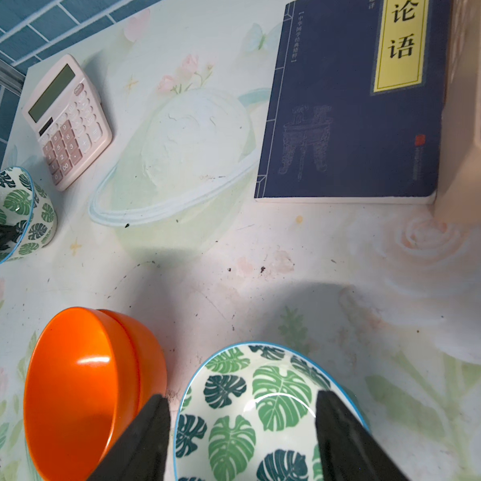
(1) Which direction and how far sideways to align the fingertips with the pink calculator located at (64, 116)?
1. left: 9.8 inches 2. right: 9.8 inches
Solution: 1. left: 9.8 inches
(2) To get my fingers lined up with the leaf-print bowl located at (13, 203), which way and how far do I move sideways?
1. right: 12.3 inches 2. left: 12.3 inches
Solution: 2. left: 12.3 inches
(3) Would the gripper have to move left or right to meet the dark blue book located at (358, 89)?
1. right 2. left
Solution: 1. right
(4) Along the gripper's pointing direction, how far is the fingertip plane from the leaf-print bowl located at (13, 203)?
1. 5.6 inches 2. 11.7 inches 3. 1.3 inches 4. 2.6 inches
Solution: 2. 11.7 inches
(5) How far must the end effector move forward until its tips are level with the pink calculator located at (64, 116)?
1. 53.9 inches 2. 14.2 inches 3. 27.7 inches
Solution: 2. 14.2 inches
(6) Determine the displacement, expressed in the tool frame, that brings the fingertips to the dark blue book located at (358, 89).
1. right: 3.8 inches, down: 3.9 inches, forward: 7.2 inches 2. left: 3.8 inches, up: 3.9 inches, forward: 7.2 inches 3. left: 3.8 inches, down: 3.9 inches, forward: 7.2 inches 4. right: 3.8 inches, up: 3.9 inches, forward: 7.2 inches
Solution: 4. right: 3.8 inches, up: 3.9 inches, forward: 7.2 inches
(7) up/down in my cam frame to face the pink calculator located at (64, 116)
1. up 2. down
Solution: 1. up
